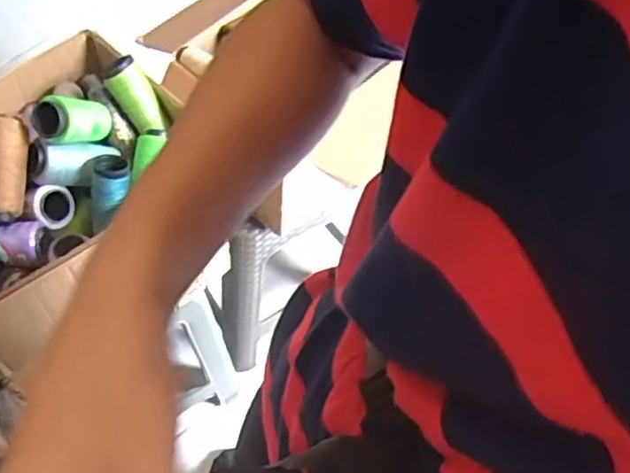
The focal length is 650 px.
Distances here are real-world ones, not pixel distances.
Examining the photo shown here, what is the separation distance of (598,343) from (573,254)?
3.1cm

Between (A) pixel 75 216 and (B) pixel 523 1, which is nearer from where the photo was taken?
(B) pixel 523 1

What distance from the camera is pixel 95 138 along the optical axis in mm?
760

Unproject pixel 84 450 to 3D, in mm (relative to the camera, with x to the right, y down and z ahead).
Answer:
(-73, 68, 190)

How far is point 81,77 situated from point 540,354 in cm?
76.2

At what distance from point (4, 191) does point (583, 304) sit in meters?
0.62

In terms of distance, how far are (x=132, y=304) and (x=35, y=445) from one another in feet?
0.18

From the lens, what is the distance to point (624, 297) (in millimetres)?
219

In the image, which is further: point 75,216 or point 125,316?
point 75,216

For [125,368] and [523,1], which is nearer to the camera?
[125,368]

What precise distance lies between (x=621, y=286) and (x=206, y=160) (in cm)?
16.5

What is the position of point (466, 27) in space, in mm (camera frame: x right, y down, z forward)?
(50, -71, 247)

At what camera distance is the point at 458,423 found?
306 millimetres

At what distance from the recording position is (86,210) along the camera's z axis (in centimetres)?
77.3

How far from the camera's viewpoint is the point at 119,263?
0.23 metres

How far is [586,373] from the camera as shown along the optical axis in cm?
24.3

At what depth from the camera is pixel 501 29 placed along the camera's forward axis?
236mm

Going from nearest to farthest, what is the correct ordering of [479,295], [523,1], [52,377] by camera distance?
[52,377]
[523,1]
[479,295]

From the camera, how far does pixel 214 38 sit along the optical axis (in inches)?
37.55

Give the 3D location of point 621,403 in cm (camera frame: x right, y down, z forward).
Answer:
(10.2, 5.8, 23.3)

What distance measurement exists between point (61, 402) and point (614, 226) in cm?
18.1

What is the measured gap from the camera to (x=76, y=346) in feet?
0.67

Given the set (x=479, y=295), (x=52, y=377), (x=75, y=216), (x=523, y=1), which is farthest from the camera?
(x=75, y=216)
